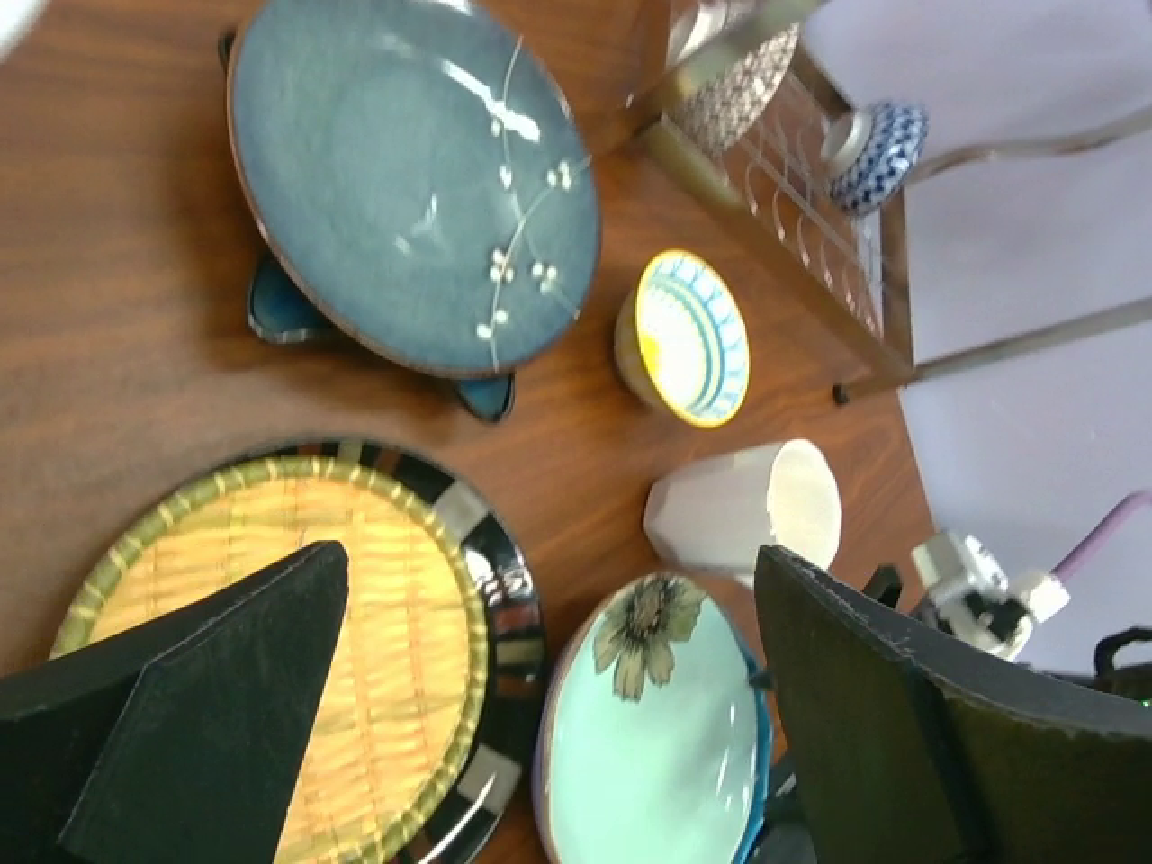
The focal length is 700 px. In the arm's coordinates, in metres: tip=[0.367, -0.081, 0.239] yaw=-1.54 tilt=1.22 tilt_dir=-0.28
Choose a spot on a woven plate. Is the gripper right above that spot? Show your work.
Woven plate: at (418, 755)
Spot straight below the gripper: (240, 593)
Gap right in the picture ≈ 0.077 m
Gap up in the picture ≈ -0.071 m
Picture right, in the arm's axes = (cos(yaw), sin(yaw)) = (cos(-1.54), sin(-1.54)) = (0.031, -1.000)
Picture up, in the arm's axes = (-sin(yaw), cos(yaw)) = (1.000, 0.031)
Move = gap right × picture right + gap up × picture up = 0.077 × (0.031, -1.000) + (-0.071) × (1.000, 0.031) = (-0.069, -0.079) m
New position = tip + move = (0.367, -0.081) + (-0.069, -0.079) = (0.298, -0.160) m
Length of the move = √((-0.069)² + (-0.079)²) = 0.105 m
Lined up (within 0.02 m)? 0.105 ≥ 0.02, so no
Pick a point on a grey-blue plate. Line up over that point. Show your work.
Grey-blue plate: at (414, 162)
Spot straight below the gripper: (240, 593)
Gap right in the picture ≈ 0.048 m
Gap up in the picture ≈ 0.222 m
Picture right, in the arm's axes = (cos(yaw), sin(yaw)) = (cos(-1.54), sin(-1.54)) = (0.031, -1.000)
Picture up, in the arm's axes = (-sin(yaw), cos(yaw)) = (1.000, 0.031)
Move = gap right × picture right + gap up × picture up = 0.048 × (0.031, -1.000) + 0.222 × (1.000, 0.031) = (0.223, -0.041) m
New position = tip + move = (0.367, -0.081) + (0.223, -0.041) = (0.590, -0.122) m
Length of the move = √(0.223² + (-0.041)²) = 0.227 m
Lined up already (within 0.02 m)? 0.227 ≥ 0.02, so no
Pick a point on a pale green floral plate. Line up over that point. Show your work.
Pale green floral plate: at (654, 747)
Spot straight below the gripper: (240, 593)
Gap right in the picture ≈ 0.233 m
Gap up in the picture ≈ -0.084 m
Picture right, in the arm's axes = (cos(yaw), sin(yaw)) = (cos(-1.54), sin(-1.54)) = (0.031, -1.000)
Picture up, in the arm's axes = (-sin(yaw), cos(yaw)) = (1.000, 0.031)
Move = gap right × picture right + gap up × picture up = 0.233 × (0.031, -1.000) + (-0.084) × (1.000, 0.031) = (-0.077, -0.236) m
New position = tip + move = (0.367, -0.081) + (-0.077, -0.236) = (0.290, -0.317) m
Length of the move = √((-0.077)² + (-0.236)²) = 0.248 m
Lined up already (within 0.02 m)? 0.248 ≥ 0.02, so no
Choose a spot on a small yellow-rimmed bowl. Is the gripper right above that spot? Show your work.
Small yellow-rimmed bowl: at (681, 337)
Spot straight below the gripper: (240, 593)
Gap right in the picture ≈ 0.284 m
Gap up in the picture ≈ 0.197 m
Picture right, in the arm's axes = (cos(yaw), sin(yaw)) = (cos(-1.54), sin(-1.54)) = (0.031, -1.000)
Picture up, in the arm's axes = (-sin(yaw), cos(yaw)) = (1.000, 0.031)
Move = gap right × picture right + gap up × picture up = 0.284 × (0.031, -1.000) + 0.197 × (1.000, 0.031) = (0.206, -0.278) m
New position = tip + move = (0.367, -0.081) + (0.206, -0.278) = (0.573, -0.359) m
Length of the move = √(0.206² + (-0.278)²) = 0.346 m
Lined up (within 0.02 m)? 0.346 ≥ 0.02, so no
